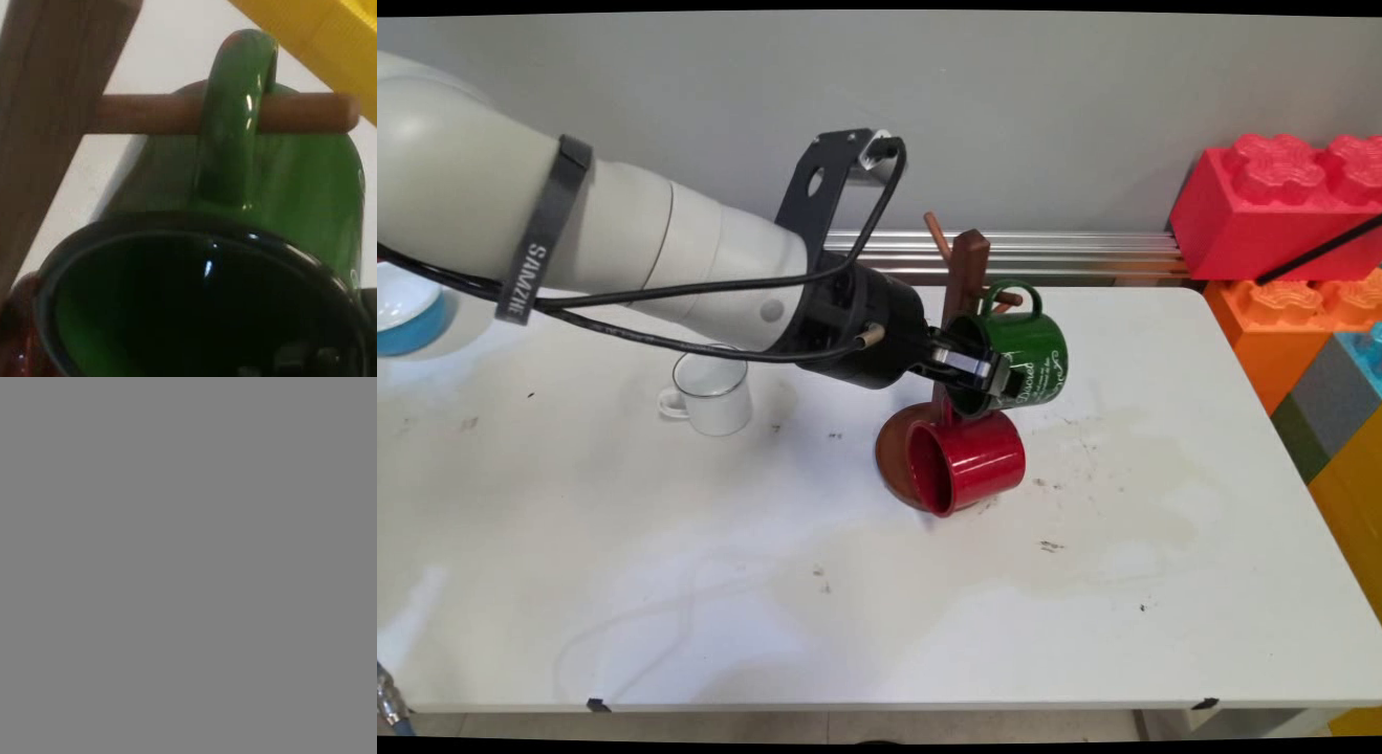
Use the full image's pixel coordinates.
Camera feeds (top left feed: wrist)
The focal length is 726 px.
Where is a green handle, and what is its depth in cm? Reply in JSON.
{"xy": [235, 115], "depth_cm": 15.0}
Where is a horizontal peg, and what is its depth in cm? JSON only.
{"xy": [301, 112], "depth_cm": 15.5}
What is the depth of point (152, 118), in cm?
15.5
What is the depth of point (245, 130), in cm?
15.1
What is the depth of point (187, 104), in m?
0.157
